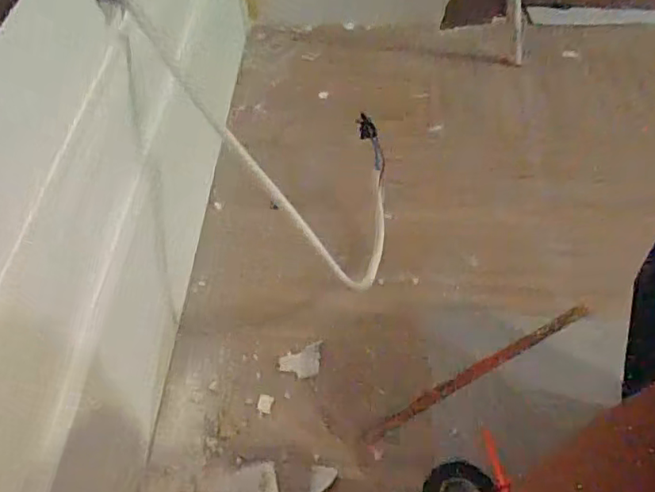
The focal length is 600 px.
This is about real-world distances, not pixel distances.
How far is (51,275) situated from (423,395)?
15.22 inches

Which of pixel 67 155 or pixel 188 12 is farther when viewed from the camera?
pixel 188 12

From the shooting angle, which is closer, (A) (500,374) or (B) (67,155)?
(B) (67,155)

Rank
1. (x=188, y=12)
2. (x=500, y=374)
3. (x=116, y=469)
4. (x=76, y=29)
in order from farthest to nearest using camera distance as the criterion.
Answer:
(x=188, y=12), (x=500, y=374), (x=116, y=469), (x=76, y=29)

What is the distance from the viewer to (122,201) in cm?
57.4

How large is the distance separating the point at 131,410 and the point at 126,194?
8.18 inches

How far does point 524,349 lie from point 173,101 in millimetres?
438

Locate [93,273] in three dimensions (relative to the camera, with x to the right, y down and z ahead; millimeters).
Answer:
(-229, 27, 586)

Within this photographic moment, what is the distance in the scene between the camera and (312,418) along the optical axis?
1.957 ft

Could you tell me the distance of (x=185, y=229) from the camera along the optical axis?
0.606 meters

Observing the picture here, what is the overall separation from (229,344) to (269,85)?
45.7cm

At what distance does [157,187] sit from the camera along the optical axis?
57.7 centimetres

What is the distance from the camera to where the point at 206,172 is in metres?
0.579

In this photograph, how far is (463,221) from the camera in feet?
2.681

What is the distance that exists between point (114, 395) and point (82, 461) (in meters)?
0.064

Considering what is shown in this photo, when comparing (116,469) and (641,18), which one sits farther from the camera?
(641,18)

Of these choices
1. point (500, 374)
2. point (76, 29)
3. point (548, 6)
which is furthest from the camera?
point (548, 6)

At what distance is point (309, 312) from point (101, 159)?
263 mm

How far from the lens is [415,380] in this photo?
0.627 m

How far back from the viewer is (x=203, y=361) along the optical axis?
62.1 cm

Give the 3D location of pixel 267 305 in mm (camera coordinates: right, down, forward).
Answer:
(-65, 65, 652)

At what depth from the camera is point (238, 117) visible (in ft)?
2.822

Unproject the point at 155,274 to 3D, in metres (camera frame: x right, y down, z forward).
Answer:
(-0.176, 0.030, 0.610)
